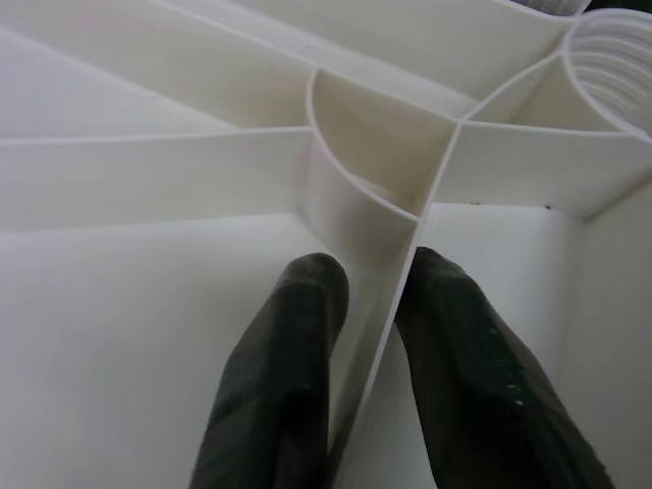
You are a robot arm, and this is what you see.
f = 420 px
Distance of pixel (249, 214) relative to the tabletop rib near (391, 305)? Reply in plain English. Looks like 5.7 centimeters.
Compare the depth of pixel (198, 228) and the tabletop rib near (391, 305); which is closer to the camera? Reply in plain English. Looks like the tabletop rib near (391, 305).
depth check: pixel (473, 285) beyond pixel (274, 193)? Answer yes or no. No.
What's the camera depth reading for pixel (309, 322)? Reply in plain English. That's 6.6 centimeters.
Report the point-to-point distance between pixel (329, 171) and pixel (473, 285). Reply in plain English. approx 4.6 centimeters
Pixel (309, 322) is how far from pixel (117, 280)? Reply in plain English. ~7.3 centimeters
